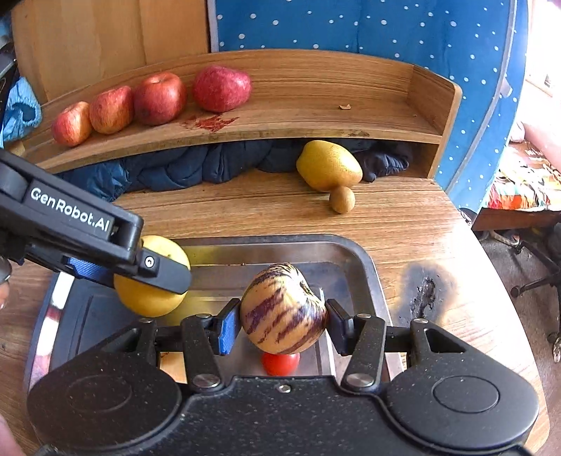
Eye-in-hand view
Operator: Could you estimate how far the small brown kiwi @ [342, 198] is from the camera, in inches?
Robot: Approximately 9.9 in
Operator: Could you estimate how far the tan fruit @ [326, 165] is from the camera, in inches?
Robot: Approximately 9.9 in
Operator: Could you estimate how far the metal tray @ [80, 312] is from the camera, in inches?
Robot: Approximately 7.0 in
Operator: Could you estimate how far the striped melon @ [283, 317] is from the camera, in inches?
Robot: Approximately 4.5 in
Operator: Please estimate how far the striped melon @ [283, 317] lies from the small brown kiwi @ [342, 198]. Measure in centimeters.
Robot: Approximately 16.6 cm
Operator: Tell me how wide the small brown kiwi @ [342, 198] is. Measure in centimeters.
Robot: Approximately 2.6 cm
